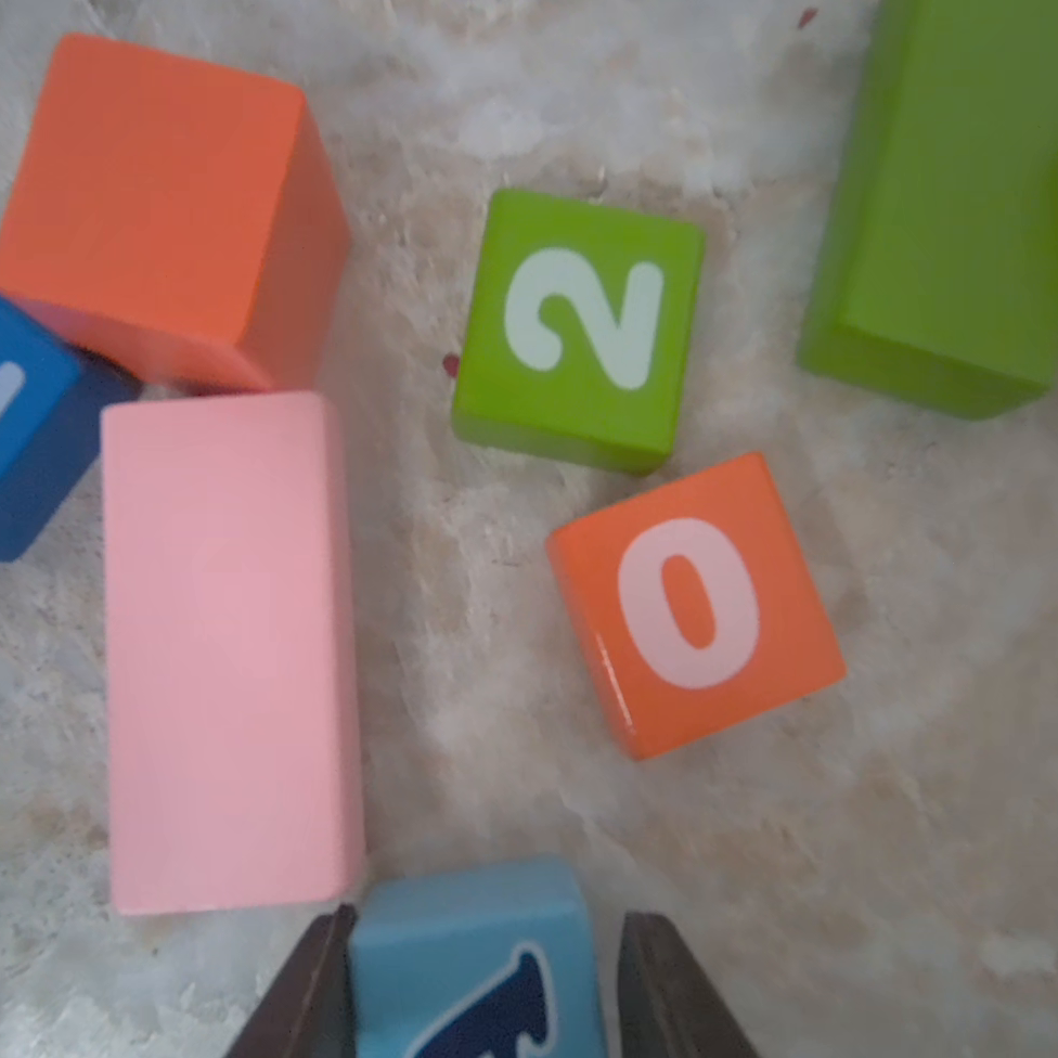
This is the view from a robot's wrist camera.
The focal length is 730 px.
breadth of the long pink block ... 32 mm
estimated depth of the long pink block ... 94 mm
